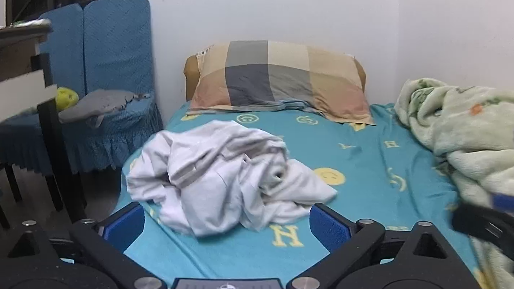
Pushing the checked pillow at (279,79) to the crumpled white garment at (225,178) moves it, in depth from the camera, closer
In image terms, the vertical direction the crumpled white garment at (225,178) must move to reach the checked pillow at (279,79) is up.
